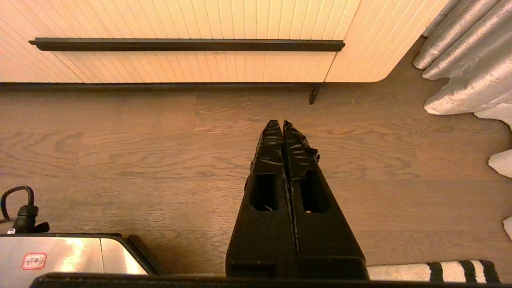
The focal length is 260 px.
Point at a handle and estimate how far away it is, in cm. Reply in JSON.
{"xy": [187, 44], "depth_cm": 50.2}
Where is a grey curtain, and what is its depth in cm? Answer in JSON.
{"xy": [468, 67], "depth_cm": 68.0}
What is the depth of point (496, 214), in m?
0.670
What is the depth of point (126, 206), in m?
0.670
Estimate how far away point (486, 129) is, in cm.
75.6
